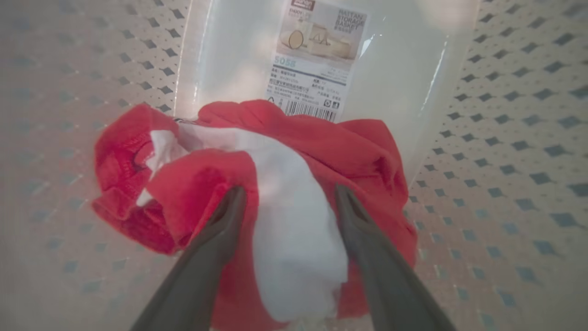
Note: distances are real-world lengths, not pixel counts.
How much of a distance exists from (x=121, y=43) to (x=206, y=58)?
0.06 m

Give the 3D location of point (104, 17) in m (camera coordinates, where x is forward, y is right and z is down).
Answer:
(0.118, -0.107, -0.088)

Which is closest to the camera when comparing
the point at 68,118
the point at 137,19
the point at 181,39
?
the point at 68,118

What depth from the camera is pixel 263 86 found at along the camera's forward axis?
0.607 feet

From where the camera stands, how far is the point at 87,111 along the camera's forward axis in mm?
124

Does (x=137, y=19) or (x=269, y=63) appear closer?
(x=137, y=19)

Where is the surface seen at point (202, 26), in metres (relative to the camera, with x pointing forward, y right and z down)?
(0.169, -0.071, -0.114)

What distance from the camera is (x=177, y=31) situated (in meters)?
0.16

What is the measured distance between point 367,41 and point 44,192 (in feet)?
0.75

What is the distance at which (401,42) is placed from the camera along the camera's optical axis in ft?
0.55

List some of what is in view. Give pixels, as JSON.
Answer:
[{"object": "barcode sticker", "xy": [317, 55]}, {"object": "clothing", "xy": [321, 142]}]

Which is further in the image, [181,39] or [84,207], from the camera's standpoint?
[181,39]

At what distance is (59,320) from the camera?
0.10 m

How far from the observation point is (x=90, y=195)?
0.433 feet

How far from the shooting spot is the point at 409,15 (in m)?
0.16

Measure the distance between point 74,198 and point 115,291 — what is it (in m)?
0.06

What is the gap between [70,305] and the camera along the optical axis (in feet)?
0.34

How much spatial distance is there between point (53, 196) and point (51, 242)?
0.02 metres
